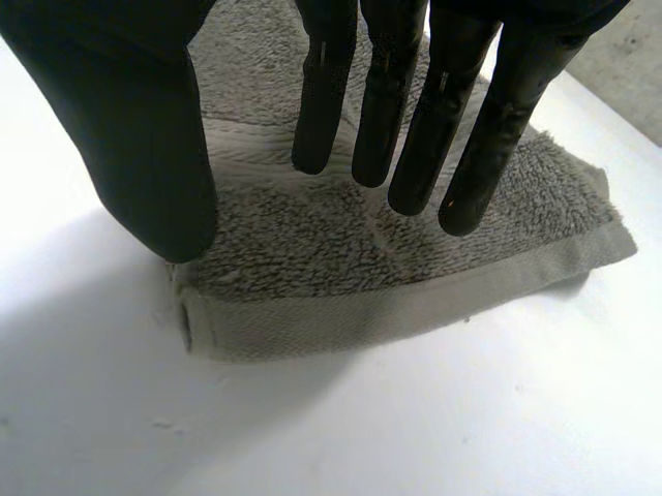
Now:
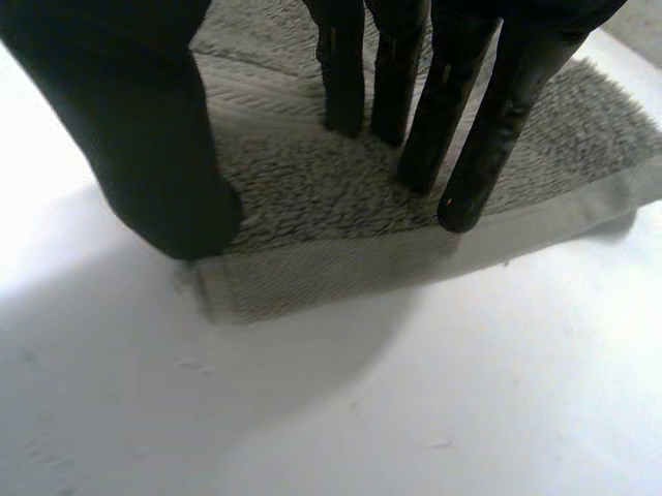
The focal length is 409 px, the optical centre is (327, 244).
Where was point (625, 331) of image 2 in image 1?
[571, 387]
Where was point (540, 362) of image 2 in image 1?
[490, 418]
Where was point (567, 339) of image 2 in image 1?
[517, 395]
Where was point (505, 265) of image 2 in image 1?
[466, 321]
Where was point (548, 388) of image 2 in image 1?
[495, 444]
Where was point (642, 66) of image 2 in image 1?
[610, 117]
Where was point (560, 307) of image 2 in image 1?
[512, 363]
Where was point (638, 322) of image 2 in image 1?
[584, 378]
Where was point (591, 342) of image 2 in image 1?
[538, 398]
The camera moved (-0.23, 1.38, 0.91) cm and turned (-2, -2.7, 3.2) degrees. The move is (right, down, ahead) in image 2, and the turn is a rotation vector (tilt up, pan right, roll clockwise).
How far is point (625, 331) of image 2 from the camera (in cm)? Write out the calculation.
Match in image 1: (571, 387)
Lens distortion: small
Corrected for the turn = (571, 387) rotated by (2, 2.7, -3.2) degrees = (602, 361)
Shift in y = 361 - 331 = 30 px
Pixels from centre = 361 - 244 = 117 px
Depth = (focal length * move down - pixels from centre * move ahead) / shift = (409 * 1.38 - 117 * 0.91) / 30 = (564.42 - 106.47) / 30 = 457.95 / 30 = 15.3 cm
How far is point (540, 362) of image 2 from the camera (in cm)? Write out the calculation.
Match in image 1: (490, 418)
Lens distortion: small
Corrected for the turn = (490, 418) rotated by (2, 2.7, -3.2) degrees = (520, 395)
Shift in y = 395 - 362 = 33 px
Pixels from centre = 395 - 244 = 151 px
Depth = (focal length * move down - pixels from centre * move ahead) / shift = (409 * 1.38 - 151 * 0.91) / 33 = (564.42 - 137.41) / 33 = 427.01 / 33 = 12.9 cm
